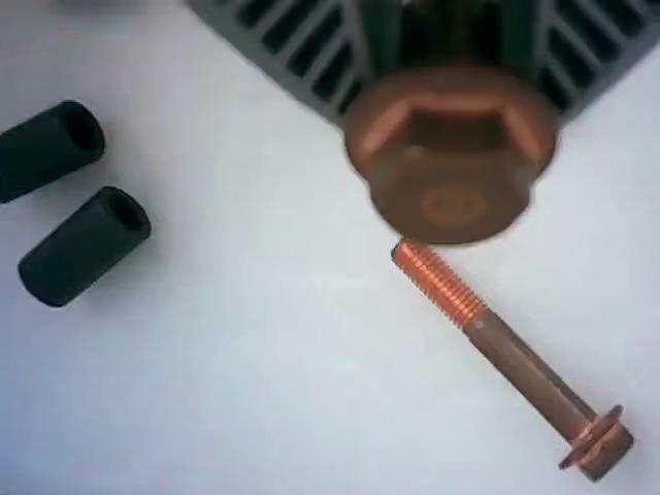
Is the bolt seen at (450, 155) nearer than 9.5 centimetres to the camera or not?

yep

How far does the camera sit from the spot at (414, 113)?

about 6.9 centimetres

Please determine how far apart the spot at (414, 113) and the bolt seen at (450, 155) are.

about 0.8 centimetres

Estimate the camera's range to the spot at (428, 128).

about 6.8 centimetres

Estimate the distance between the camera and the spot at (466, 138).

about 6.6 centimetres

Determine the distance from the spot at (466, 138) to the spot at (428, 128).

about 0.6 centimetres

